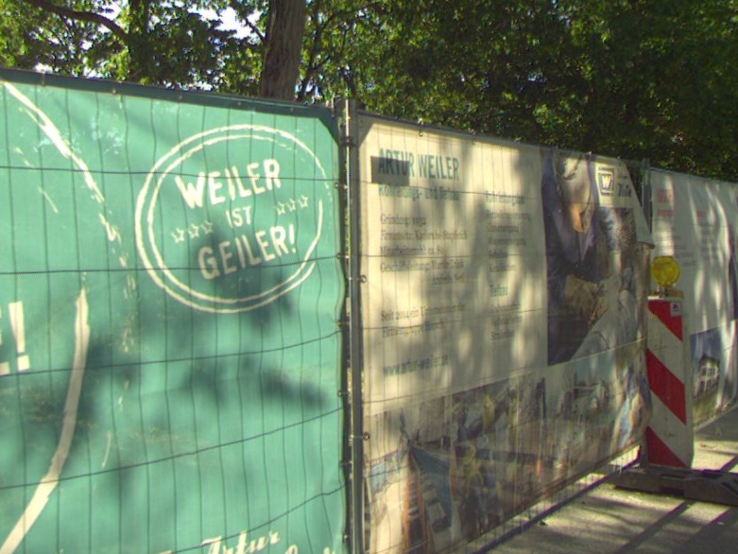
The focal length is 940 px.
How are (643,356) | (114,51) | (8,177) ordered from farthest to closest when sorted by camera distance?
(114,51) → (643,356) → (8,177)

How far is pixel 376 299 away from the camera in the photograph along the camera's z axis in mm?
3595

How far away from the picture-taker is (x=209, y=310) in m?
8.73

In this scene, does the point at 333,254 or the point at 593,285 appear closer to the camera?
the point at 333,254

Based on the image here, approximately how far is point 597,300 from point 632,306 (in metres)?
0.74

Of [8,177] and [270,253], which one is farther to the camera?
[270,253]

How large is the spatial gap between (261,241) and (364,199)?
54cm

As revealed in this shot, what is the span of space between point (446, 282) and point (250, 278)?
123 centimetres

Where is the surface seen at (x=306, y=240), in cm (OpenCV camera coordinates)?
(-22, -12, 326)

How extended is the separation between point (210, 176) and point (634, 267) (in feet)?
12.3

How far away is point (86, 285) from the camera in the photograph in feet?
8.24

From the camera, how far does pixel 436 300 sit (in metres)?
3.95

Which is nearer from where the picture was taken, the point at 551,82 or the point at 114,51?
the point at 114,51

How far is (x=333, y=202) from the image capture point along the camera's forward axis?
3.36 m

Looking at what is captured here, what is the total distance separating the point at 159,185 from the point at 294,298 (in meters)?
0.65

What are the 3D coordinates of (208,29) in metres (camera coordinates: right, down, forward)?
(-2.76, -4.11, 15.84)

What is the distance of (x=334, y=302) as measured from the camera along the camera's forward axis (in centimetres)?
336

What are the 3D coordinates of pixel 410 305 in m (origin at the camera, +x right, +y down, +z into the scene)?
(0.15, 0.10, 3.76)

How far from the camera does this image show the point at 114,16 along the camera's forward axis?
44.1ft

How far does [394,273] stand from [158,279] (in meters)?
1.20

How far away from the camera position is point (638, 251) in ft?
20.1

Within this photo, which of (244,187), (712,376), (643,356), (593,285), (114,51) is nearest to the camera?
(244,187)

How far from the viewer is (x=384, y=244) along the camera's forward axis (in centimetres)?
363
